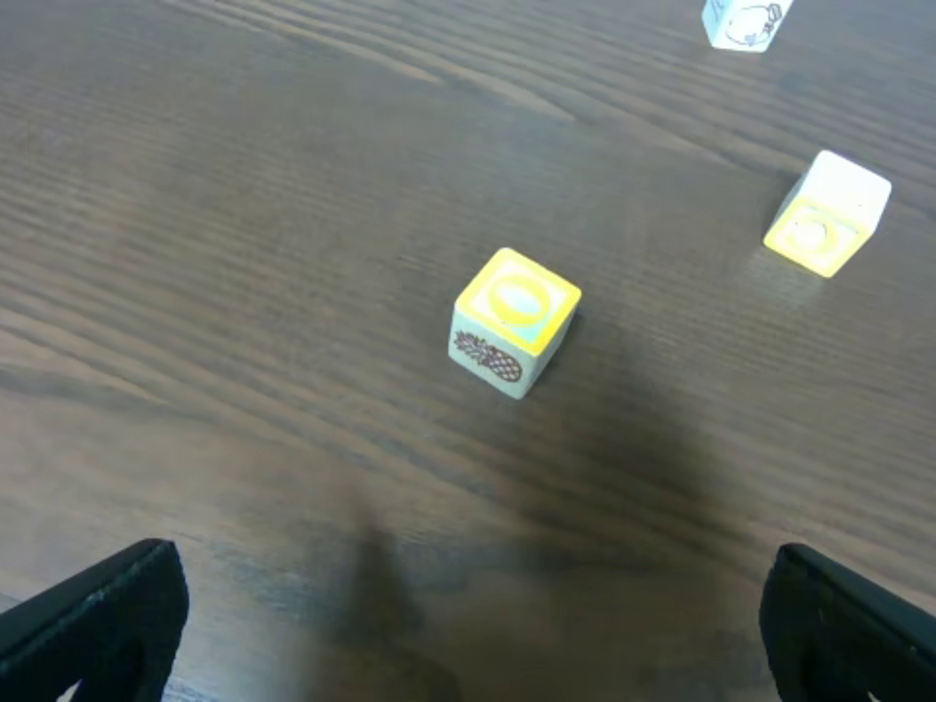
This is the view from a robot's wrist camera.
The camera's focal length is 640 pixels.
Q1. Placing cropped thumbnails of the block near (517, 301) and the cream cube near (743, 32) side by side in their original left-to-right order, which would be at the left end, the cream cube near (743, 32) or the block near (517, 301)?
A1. the block

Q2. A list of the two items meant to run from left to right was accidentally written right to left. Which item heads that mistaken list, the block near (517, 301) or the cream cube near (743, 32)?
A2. the cream cube

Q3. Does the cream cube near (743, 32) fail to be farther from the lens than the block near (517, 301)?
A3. no

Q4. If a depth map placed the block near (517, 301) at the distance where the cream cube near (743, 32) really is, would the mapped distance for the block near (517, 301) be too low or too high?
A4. too high

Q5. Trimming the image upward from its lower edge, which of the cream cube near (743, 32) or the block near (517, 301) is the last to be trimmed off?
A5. the cream cube

